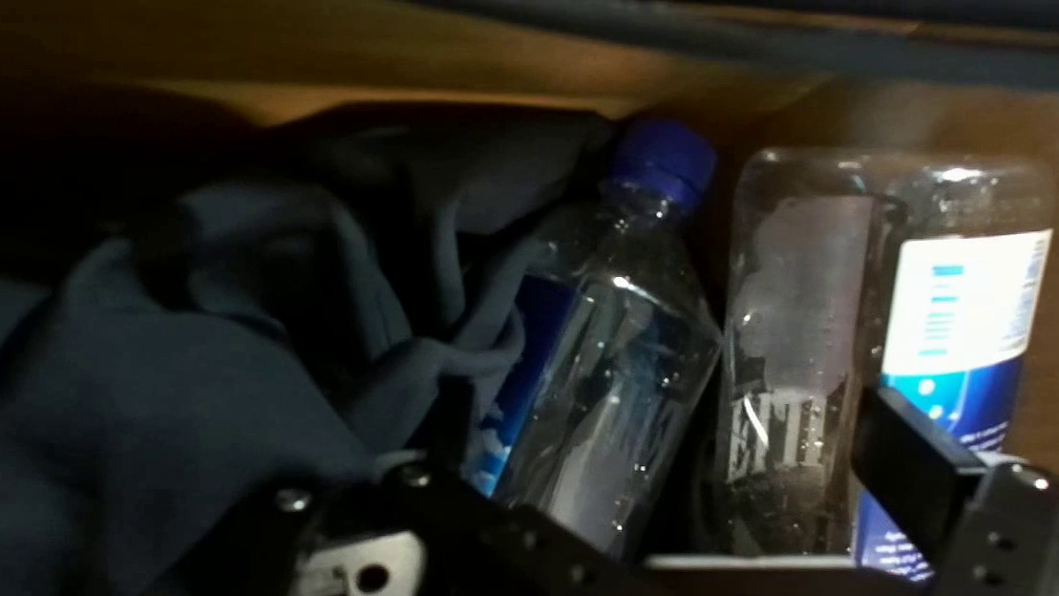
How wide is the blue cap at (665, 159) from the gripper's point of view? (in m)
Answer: 0.028m
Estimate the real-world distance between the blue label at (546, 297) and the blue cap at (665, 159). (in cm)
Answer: 5.6cm
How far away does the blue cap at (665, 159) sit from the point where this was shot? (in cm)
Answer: 19.3cm
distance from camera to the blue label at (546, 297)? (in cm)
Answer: 17.1cm
